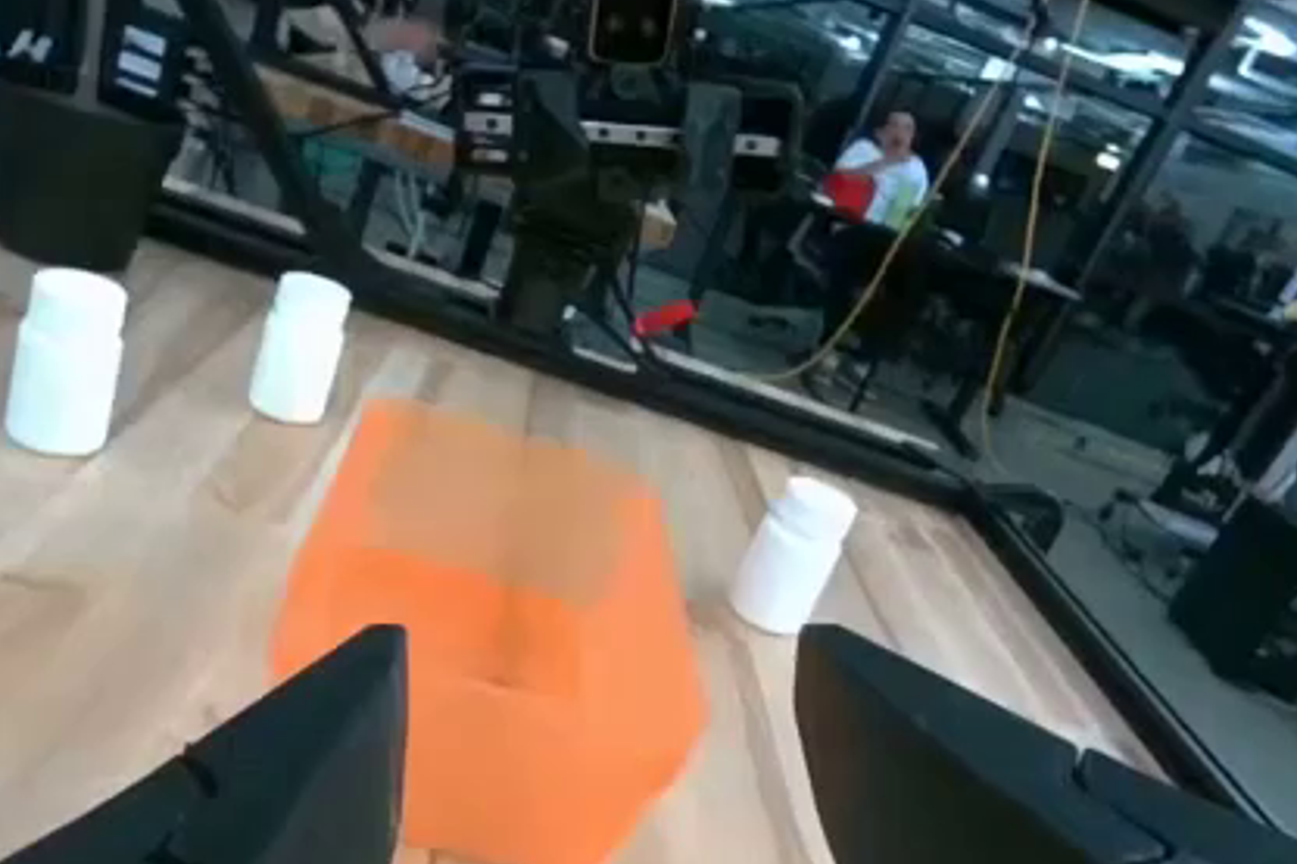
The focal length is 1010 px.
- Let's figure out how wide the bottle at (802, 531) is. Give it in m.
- Approximately 0.037m
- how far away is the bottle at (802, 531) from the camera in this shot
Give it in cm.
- Approximately 47.7cm
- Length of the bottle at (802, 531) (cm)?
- Approximately 7.7cm
